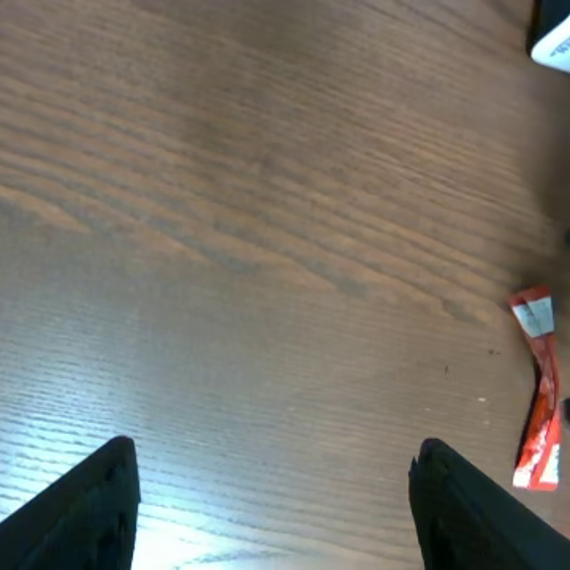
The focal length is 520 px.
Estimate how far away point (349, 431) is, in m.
0.35
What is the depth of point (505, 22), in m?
0.37
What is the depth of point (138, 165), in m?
0.32
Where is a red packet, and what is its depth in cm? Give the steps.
Location: (537, 472)
Opposite edges: (532, 289), (538, 490)
Size in the image = sqrt((538 - 532)^2 + (490 - 289)^2) = 201 px
Physical size ≈ 15.3 cm
Depth = focal length * physical size / size in the image = 520 * 15.3 / 201 = 39.6 cm
